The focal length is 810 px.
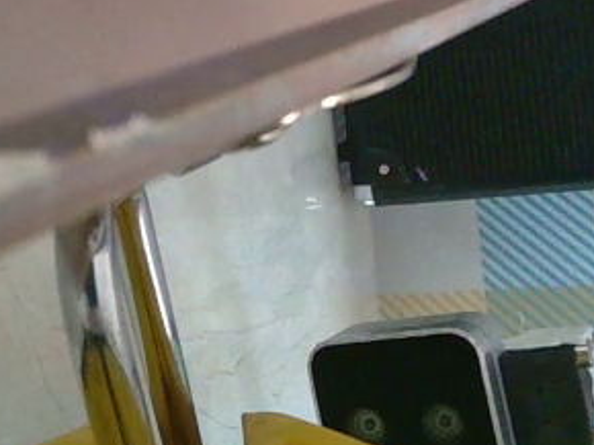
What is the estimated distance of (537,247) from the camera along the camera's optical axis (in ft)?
2.195

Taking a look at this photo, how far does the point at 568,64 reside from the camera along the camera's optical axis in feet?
1.599

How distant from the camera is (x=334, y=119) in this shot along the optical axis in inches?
21.17

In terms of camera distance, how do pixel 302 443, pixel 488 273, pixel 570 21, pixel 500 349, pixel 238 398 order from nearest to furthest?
pixel 302 443, pixel 500 349, pixel 238 398, pixel 570 21, pixel 488 273

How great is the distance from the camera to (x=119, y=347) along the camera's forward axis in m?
0.070

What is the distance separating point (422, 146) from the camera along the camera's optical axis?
517 mm

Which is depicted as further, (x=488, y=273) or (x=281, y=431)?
(x=488, y=273)

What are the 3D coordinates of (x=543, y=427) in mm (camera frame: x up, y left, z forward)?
(-44, -53, 188)

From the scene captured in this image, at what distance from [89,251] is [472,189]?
465mm

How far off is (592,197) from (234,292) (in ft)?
1.357

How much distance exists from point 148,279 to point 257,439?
0.021m

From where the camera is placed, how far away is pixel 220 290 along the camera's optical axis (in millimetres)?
322

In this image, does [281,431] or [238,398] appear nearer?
[281,431]

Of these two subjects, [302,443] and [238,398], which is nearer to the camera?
[302,443]

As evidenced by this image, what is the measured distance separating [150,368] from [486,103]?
0.455 m

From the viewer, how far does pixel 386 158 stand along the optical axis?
0.525 meters

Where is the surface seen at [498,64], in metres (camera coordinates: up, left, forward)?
(0.096, -0.121, 0.499)

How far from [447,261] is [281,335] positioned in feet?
1.054

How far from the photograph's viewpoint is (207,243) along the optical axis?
313mm

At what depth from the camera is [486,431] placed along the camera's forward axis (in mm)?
188

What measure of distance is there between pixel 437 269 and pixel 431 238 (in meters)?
0.026

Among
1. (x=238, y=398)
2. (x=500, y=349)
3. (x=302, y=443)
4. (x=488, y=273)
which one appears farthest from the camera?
(x=488, y=273)

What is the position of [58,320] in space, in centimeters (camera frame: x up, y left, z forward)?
(-2.6, 6.3, 20.9)
